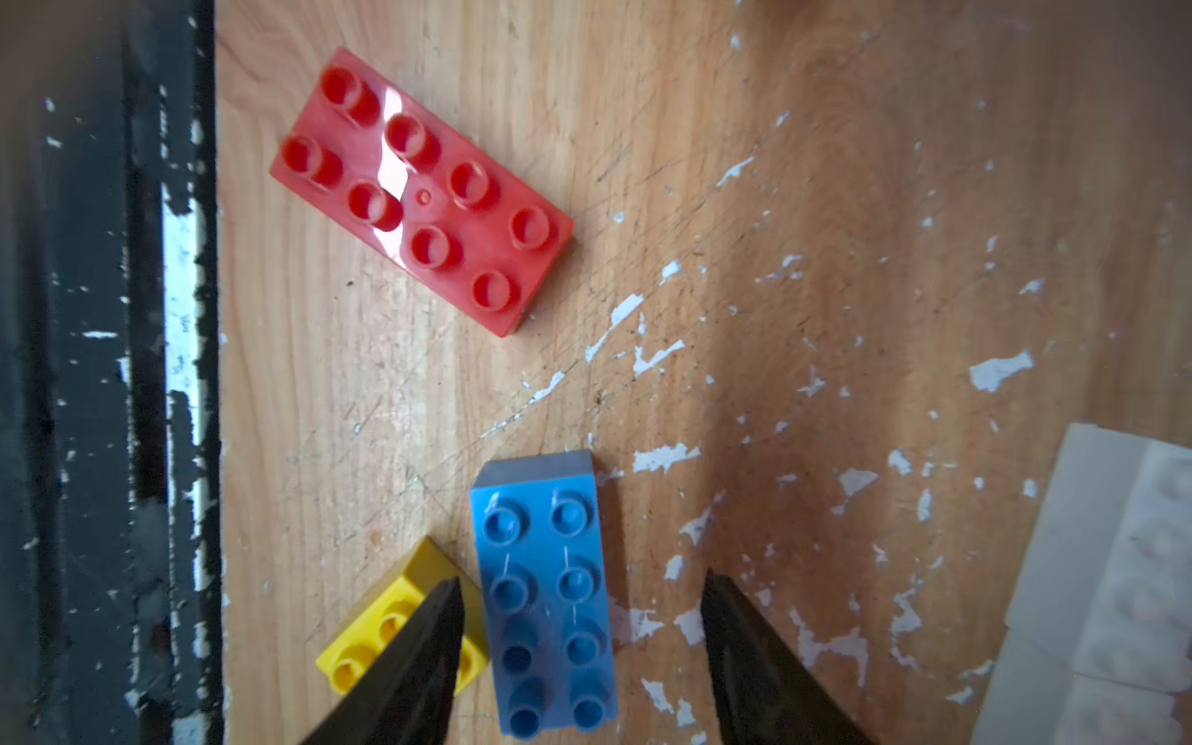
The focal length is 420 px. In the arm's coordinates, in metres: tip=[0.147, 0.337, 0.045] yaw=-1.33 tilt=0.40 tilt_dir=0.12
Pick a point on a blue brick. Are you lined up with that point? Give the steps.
Blue brick: at (547, 600)
Spot straight below the gripper: (585, 577)
Offset right in the image ~ -0.010 m
Offset up in the image ~ -0.007 m
Image right, in the arm's axes = (cos(yaw), sin(yaw)) = (cos(-1.33), sin(-1.33)) = (0.238, -0.971)
Image up, in the arm's axes = (-sin(yaw), cos(yaw)) = (0.971, 0.238)
Move = offset right * image right + offset up * image up = -0.010 * (0.238, -0.971) + (-0.007) * (0.971, 0.238) = (-0.009, 0.008) m
New position = tip + move = (0.147, 0.337) + (-0.009, 0.008) = (0.138, 0.345) m
Distance to move = sqrt((-0.009)**2 + 0.008**2) = 0.012 m
Lined up (within 0.02 m)? 0.012 < 0.02, so yes
